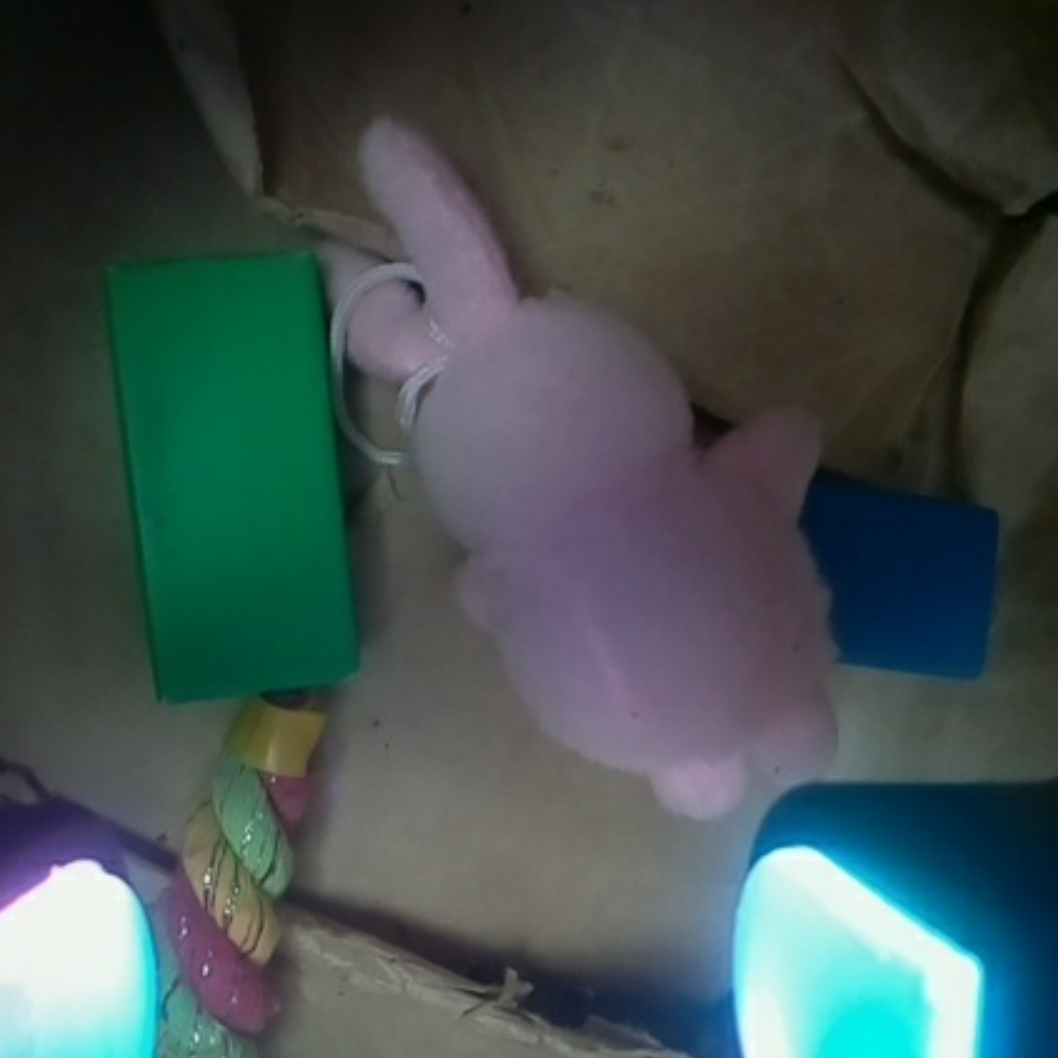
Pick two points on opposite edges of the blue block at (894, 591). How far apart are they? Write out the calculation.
True span: about 2.9 cm
Opposite edges: (884, 668), (909, 495)
Apparent span = sqrt((909 - 884)^2 + (668 - 495)^2) = 175 px
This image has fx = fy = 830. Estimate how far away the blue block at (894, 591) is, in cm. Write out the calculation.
Distance from the camera = focal length * true span / apparent span = 830 * 2.9 / 175 = 13.8 cm
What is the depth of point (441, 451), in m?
0.116
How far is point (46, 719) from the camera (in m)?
0.128
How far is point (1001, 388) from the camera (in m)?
0.140
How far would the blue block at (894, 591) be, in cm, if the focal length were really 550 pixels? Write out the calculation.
Distance from the camera = focal length * true span / apparent span = 550 * 2.9 / 175 = 9.1 cm
